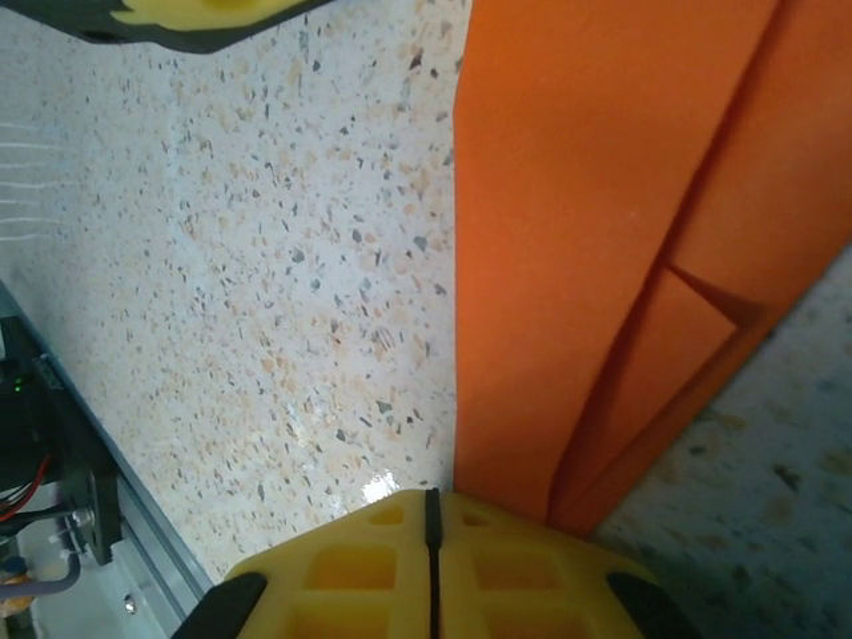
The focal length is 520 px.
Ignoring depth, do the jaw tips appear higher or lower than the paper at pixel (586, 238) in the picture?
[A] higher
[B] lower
[B]
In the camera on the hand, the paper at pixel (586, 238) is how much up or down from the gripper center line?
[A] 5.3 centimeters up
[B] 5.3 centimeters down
[A]
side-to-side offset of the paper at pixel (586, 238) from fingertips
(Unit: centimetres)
1.8 centimeters to the right
